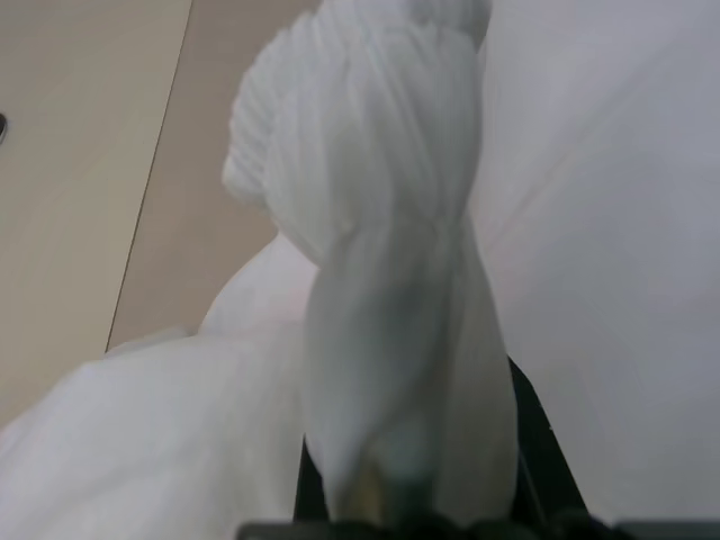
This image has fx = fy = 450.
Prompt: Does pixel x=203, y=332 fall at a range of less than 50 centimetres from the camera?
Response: Yes.

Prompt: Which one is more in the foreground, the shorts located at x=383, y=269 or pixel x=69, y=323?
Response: shorts located at x=383, y=269

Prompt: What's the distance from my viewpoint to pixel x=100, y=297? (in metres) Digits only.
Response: 0.287

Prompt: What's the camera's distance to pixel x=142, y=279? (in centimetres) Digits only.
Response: 27.6

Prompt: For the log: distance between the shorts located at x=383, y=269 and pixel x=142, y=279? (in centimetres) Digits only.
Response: 24.3

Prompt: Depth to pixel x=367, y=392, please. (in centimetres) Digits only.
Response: 7.2

